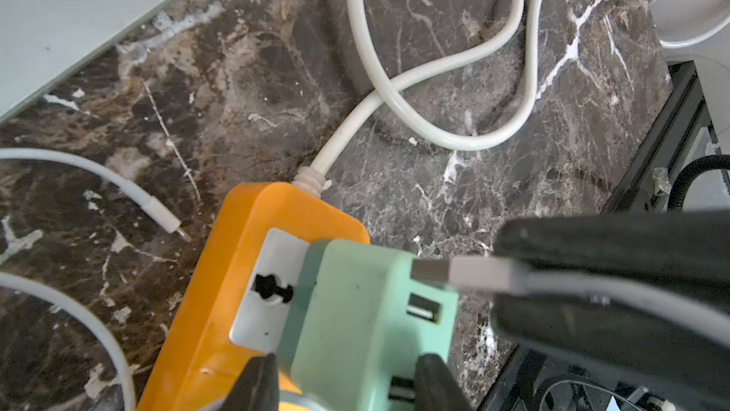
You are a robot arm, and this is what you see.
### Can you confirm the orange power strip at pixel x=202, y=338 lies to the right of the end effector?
nope

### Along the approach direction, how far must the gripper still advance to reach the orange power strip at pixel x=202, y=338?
about 0.6 in

